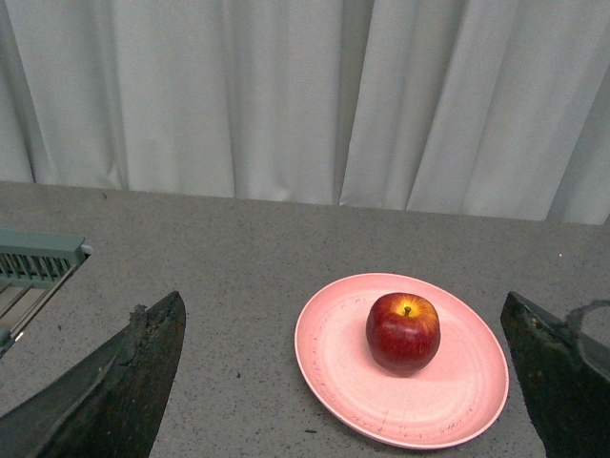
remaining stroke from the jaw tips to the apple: 20.0 centimeters
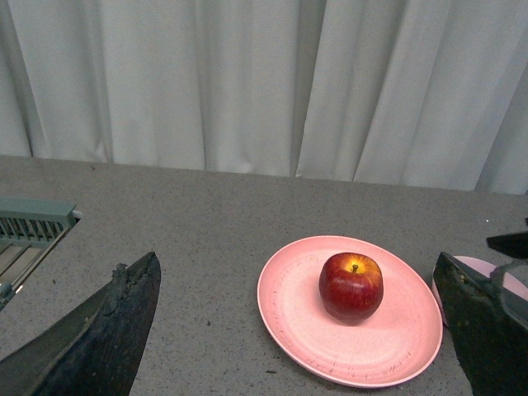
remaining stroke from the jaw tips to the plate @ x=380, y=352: 16.2 centimeters
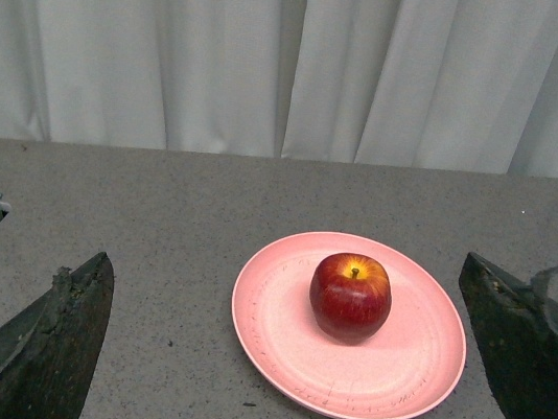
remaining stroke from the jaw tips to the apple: 20.3 centimeters
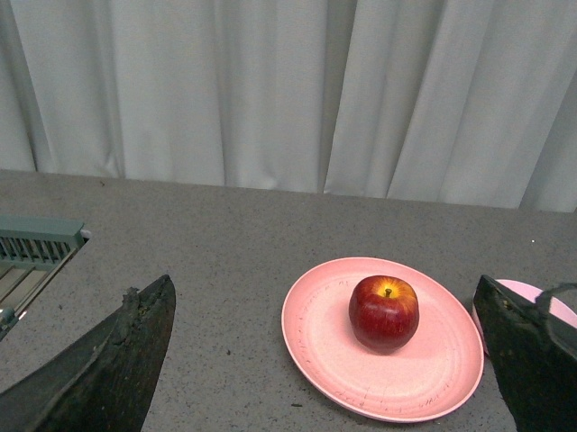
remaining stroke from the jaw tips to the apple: 20.4 centimeters
